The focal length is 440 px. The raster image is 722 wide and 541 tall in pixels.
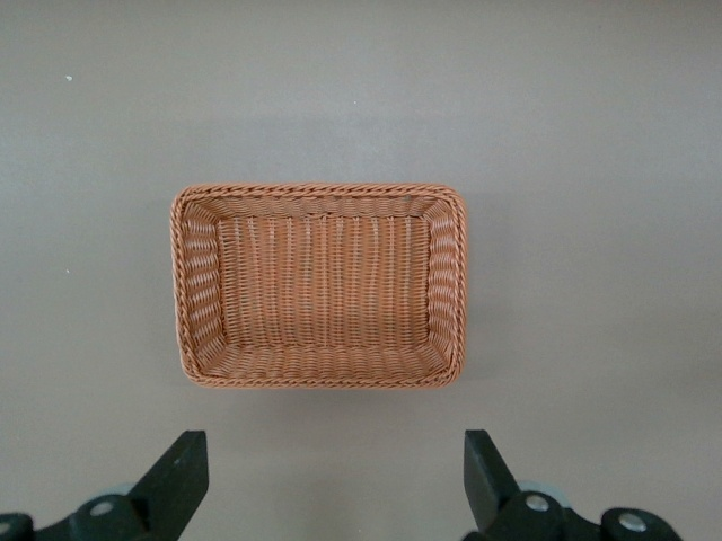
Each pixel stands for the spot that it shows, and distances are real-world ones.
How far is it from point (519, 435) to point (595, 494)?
0.474 ft

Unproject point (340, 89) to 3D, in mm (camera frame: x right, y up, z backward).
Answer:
(-31, 234, -547)

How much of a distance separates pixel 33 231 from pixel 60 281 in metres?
0.072

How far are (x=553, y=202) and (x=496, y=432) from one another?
0.322 metres

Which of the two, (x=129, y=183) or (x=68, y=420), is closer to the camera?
(x=129, y=183)

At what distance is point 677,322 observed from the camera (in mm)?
587

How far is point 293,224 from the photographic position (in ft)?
1.850

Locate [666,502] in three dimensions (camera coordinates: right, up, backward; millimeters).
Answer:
(432, -325, -621)

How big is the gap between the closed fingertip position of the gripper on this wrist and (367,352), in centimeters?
41.5

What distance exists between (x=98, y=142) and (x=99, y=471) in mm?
454

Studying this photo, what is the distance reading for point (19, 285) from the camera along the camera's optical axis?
0.579m

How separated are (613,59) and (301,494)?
2.331ft

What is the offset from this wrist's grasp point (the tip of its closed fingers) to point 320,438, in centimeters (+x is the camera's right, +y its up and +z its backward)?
(-5.1, -16.6, -44.3)

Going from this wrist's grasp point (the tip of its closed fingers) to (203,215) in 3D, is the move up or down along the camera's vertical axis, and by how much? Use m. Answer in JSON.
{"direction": "up", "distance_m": 0.136}

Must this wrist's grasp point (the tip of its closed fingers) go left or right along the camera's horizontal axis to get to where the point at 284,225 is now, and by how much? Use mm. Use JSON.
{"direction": "left", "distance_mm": 92}

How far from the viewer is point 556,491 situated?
0.615 meters

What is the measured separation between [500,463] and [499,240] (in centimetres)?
47.7

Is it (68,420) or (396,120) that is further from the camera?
(68,420)

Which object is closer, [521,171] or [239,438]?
[521,171]

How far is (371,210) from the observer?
545mm

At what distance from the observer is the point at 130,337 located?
0.589 meters

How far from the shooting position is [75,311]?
58.4cm

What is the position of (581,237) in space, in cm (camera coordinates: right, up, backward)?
(28.5, 5.0, -57.2)

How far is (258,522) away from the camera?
0.623 metres

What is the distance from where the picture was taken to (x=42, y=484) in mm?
616
